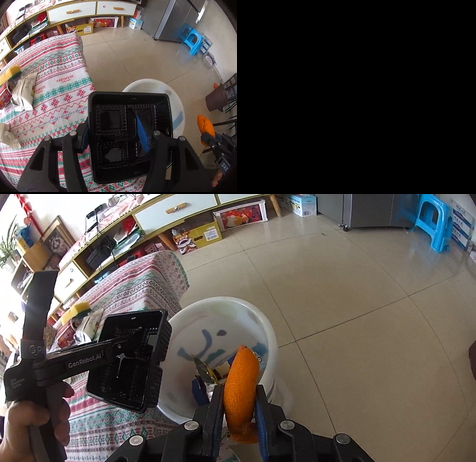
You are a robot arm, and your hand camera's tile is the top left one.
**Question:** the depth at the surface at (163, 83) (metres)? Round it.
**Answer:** 0.21 metres.

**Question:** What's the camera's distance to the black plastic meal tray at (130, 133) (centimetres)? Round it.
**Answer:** 11 centimetres.

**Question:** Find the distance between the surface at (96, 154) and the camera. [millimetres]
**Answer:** 87 millimetres.

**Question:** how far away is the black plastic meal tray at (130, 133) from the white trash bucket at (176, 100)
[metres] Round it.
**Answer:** 0.17 metres.

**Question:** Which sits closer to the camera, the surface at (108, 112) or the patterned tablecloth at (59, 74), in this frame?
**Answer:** The surface at (108, 112).

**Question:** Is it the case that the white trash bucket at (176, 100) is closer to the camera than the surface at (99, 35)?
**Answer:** Yes.

